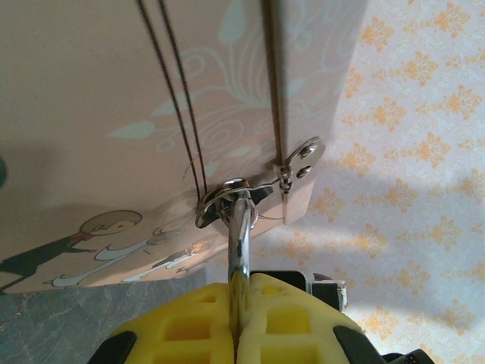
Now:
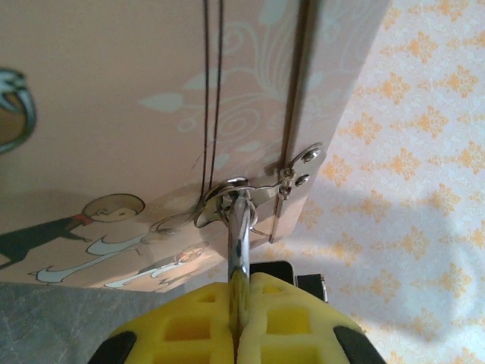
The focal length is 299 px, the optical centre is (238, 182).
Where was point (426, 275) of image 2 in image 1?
[457, 266]
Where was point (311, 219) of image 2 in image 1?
[332, 211]
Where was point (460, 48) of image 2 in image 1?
out of view
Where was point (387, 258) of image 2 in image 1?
[415, 250]
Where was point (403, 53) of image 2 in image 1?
[430, 28]
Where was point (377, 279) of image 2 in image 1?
[404, 271]
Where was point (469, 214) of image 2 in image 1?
out of view
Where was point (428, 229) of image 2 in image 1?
[459, 218]
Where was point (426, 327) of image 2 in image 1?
[458, 320]
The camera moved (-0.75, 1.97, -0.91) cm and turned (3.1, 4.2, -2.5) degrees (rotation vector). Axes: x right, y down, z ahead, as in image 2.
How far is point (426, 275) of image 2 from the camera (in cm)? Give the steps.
In image 1: (457, 266)
Lens distortion: small
Corrected for the turn = (457, 266) rotated by (-3.1, -4.2, 2.5) degrees = (424, 288)
Shift in y = 288 - 275 = 13 px
Pixels from centre = 288 - 182 = 106 px
Depth = (focal length × move down - pixels from centre × move ahead) / shift = (299 × 1.97 - 106 × (-0.91)) / 13 = (589.03 - (-96.46)) / 13 = 685.49 / 13 = 52.7 cm
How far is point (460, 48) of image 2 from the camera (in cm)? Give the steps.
In image 1: out of view, so can't triangulate
Depth by eye ≈ 54.5 cm
